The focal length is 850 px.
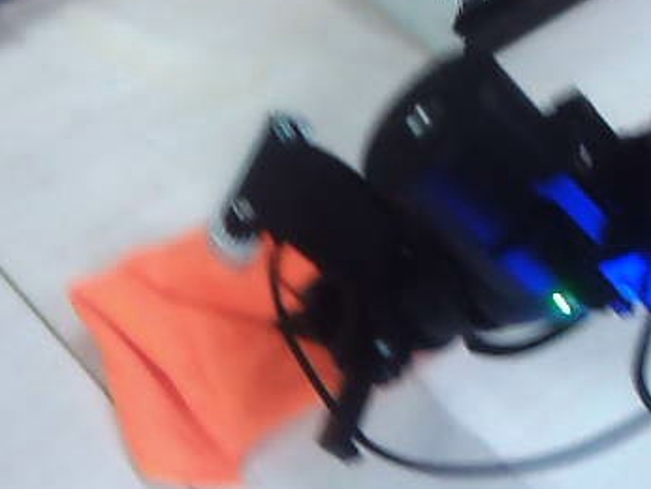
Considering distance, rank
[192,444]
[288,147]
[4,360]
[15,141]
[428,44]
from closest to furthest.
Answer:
1. [288,147]
2. [192,444]
3. [4,360]
4. [15,141]
5. [428,44]

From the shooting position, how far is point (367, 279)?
14.68 inches

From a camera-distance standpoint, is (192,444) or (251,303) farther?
(251,303)

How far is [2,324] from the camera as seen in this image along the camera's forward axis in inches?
18.70

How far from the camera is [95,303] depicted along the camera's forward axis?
0.461m

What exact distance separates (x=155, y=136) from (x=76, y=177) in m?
0.056

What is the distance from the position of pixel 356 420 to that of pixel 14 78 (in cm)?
34.8

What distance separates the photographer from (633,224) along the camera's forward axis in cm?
28.8

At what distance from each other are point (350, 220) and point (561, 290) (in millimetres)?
105

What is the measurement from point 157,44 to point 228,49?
0.047m

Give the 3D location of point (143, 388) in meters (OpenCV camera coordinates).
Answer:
(-0.092, 0.074, 0.442)

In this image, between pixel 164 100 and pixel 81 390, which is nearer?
pixel 81 390

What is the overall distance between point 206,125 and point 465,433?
0.261m

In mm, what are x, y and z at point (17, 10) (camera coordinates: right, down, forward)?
(-205, -155, 615)

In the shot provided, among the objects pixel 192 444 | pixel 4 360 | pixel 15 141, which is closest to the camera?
pixel 192 444

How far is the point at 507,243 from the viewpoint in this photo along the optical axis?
11.37 inches

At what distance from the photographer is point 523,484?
17.23 inches

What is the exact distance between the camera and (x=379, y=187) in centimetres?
30.4

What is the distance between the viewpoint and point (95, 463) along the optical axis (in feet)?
1.419

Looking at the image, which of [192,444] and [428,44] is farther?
[428,44]

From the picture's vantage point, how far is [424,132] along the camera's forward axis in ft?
0.959

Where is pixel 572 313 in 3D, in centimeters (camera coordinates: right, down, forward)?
(9.2, 2.5, 31.0)

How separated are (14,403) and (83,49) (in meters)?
0.257
